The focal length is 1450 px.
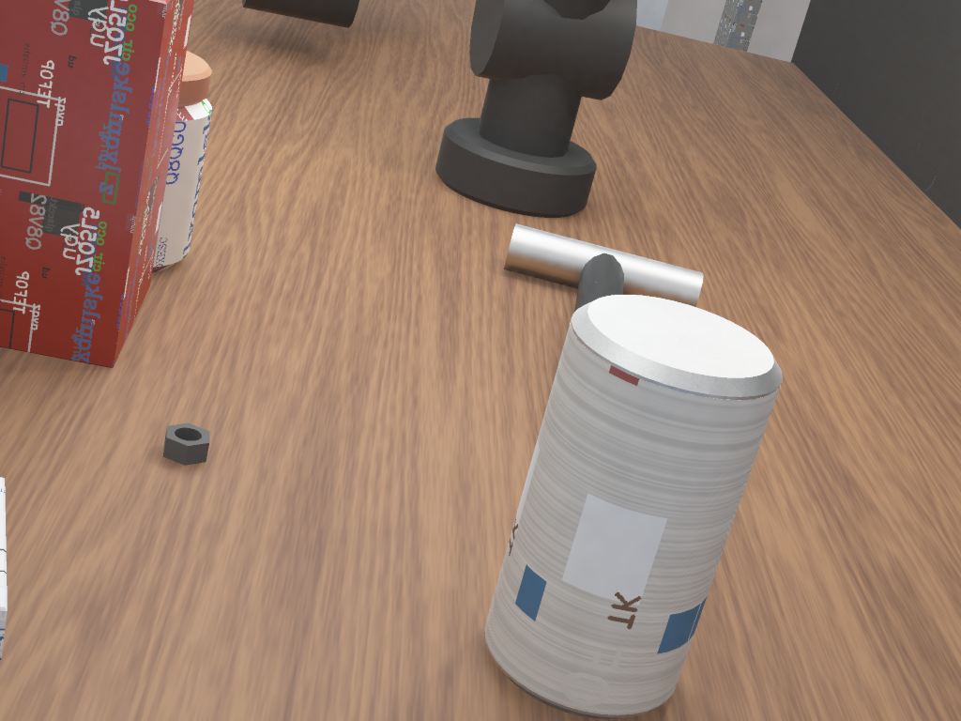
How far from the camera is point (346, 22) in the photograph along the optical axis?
1162 mm

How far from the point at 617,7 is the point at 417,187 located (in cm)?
17.0

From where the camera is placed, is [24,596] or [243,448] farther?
[243,448]

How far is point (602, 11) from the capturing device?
90.2 centimetres

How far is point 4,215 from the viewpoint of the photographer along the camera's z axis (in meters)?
0.57

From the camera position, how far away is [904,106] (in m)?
1.37

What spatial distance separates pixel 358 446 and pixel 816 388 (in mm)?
294

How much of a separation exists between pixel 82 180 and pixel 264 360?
119mm

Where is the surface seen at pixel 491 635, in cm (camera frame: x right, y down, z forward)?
(0.4, 8.9, 47.0)

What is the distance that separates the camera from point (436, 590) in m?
0.51

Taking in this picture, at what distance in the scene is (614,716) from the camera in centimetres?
45.4

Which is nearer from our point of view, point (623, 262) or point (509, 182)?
point (623, 262)

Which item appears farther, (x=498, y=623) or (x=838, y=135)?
(x=838, y=135)

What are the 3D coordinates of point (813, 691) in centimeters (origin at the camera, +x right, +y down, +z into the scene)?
(11.5, 11.5, 50.2)

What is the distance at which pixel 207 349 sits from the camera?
2.096 ft

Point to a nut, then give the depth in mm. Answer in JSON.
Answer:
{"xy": [186, 444], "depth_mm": 539}

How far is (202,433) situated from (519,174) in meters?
0.42

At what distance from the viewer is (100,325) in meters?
0.59
